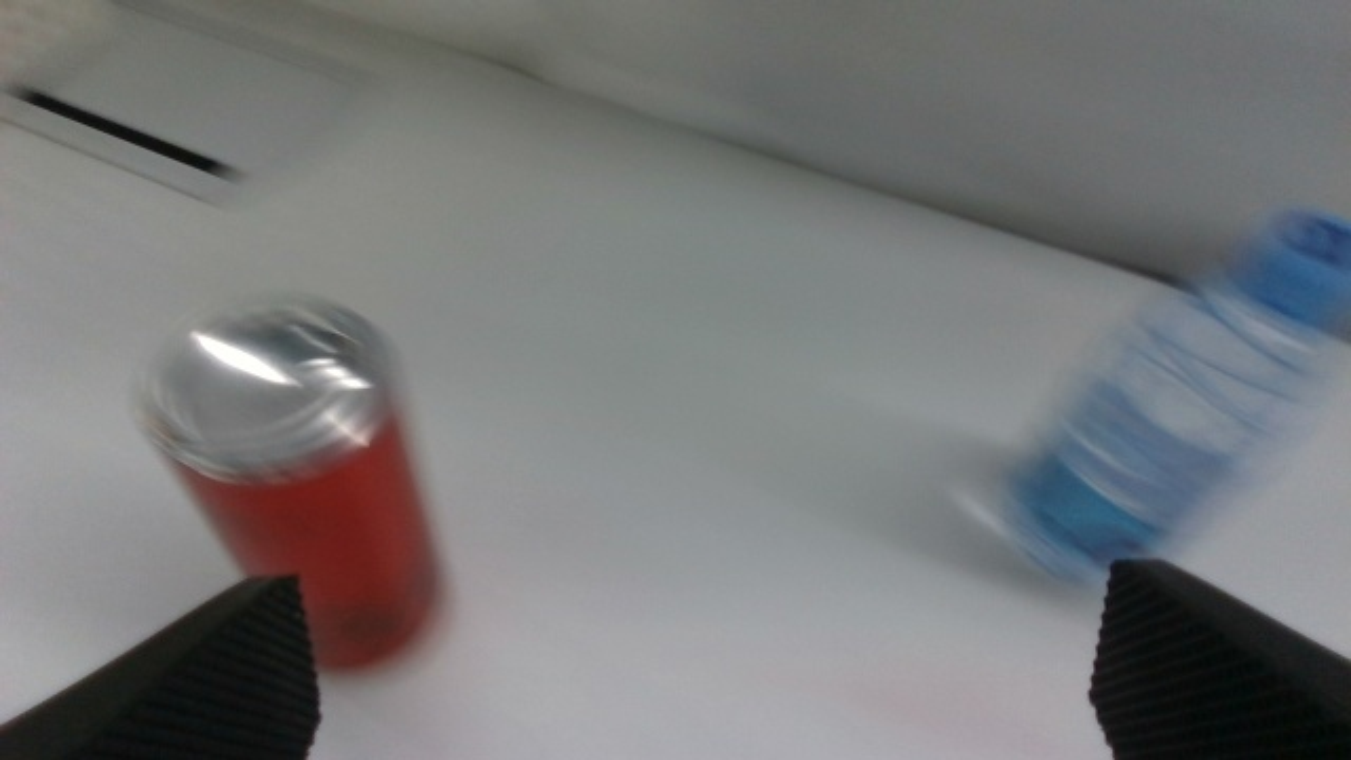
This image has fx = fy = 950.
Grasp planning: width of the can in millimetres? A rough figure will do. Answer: Best guess: 58 mm.
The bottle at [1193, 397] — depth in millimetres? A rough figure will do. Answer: Close to 304 mm.
